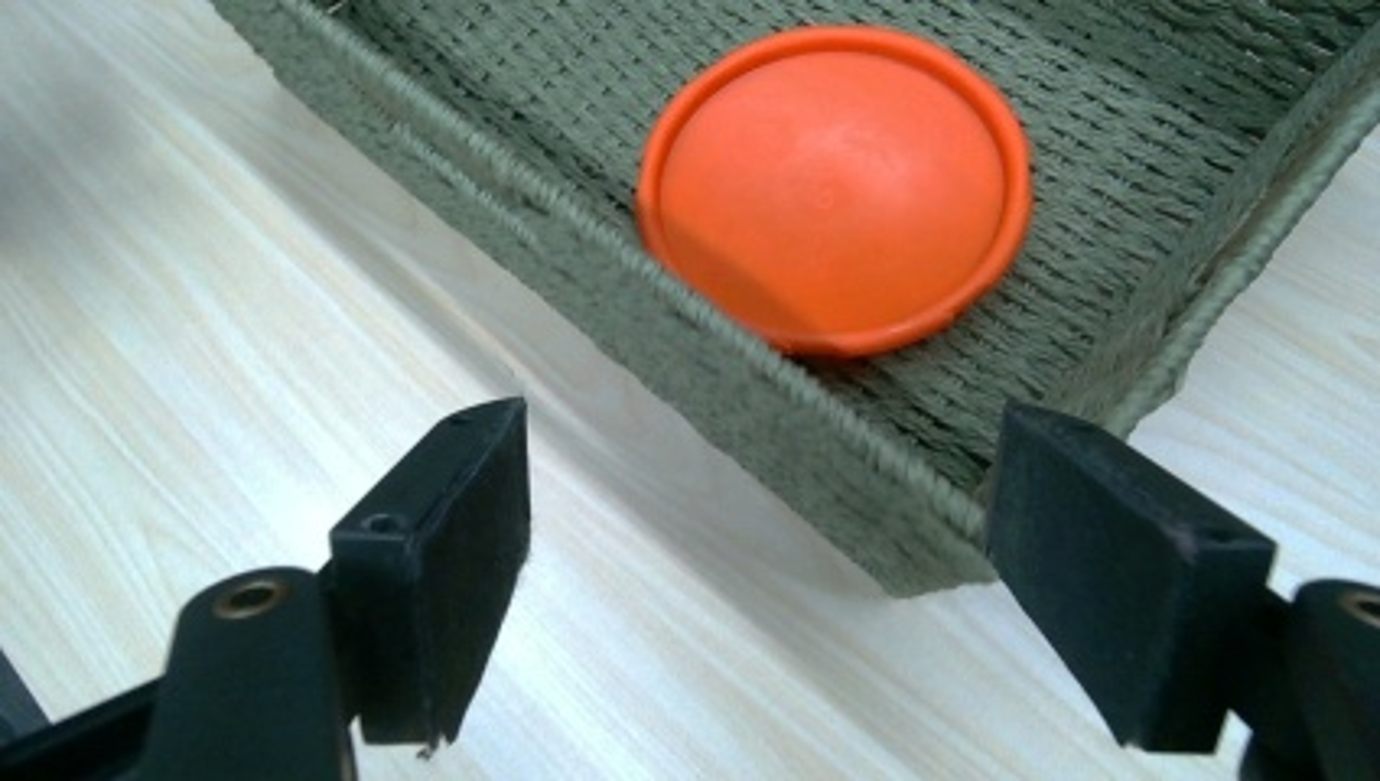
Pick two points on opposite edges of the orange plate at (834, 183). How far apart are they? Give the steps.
Real size ≈ 14.4 cm
Edges: (699, 76), (981, 292)
Size in the image = √((981 − 699)² + (292 − 76)²) = 355 px
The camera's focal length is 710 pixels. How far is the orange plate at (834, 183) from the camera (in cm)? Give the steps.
Distance from the camera = focal length × real size / size in the image = 710 × 14.4 / 355 = 28.8 cm
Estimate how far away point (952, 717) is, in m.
0.23
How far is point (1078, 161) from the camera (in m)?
0.28
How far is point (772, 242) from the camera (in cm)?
27.2
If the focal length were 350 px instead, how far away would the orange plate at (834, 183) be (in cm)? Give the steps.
Distance from the camera = focal length × real size / size in the image = 350 × 14.4 / 355 = 14.2 cm
